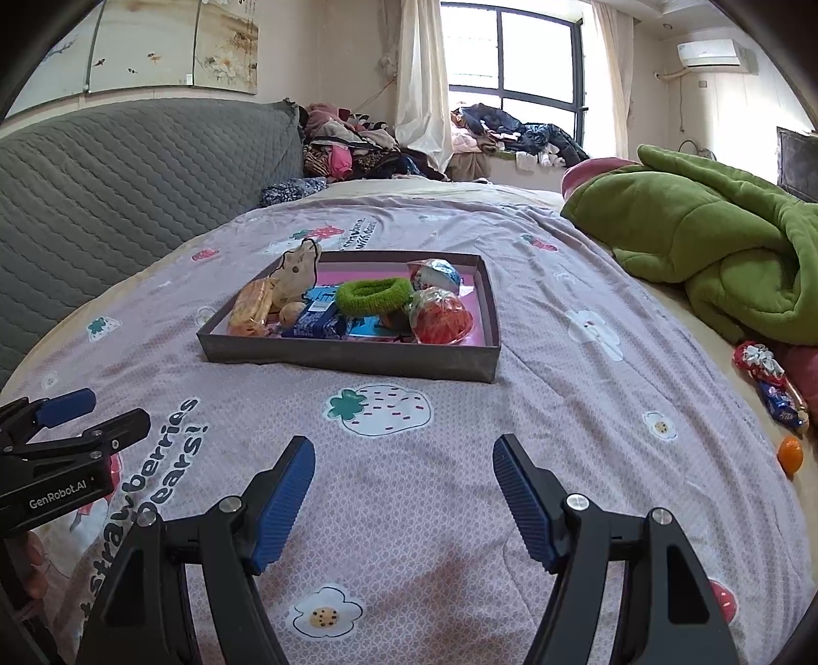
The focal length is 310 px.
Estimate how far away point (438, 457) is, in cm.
19.0
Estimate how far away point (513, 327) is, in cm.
32.0
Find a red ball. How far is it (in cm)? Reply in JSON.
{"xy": [440, 317], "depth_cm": 25.6}
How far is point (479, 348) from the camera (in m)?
0.24
